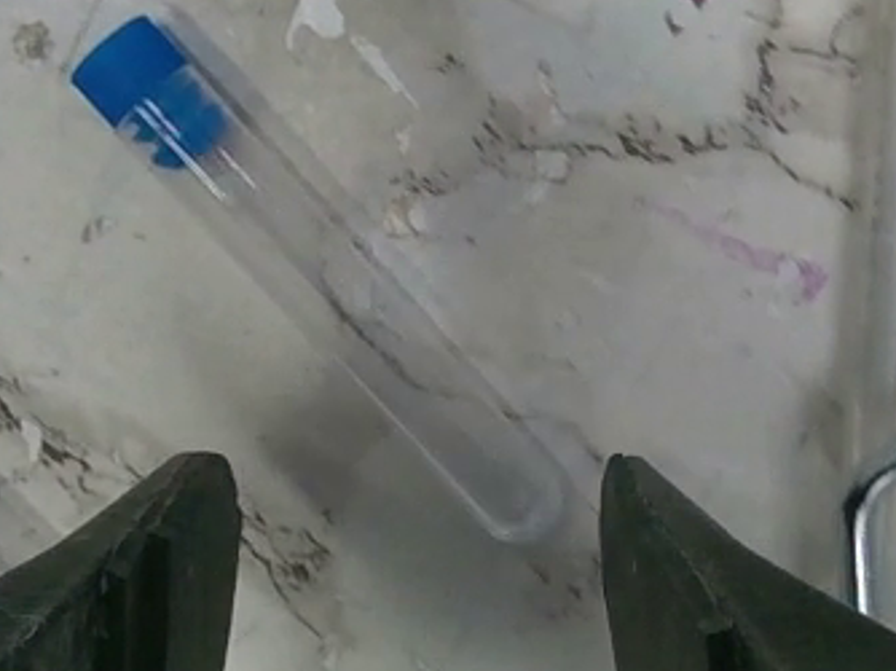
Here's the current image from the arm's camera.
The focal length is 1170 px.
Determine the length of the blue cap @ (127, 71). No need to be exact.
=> 0.02 m
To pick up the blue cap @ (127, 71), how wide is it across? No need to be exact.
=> 0.01 m
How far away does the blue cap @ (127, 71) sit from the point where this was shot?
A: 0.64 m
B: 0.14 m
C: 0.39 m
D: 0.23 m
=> B: 0.14 m
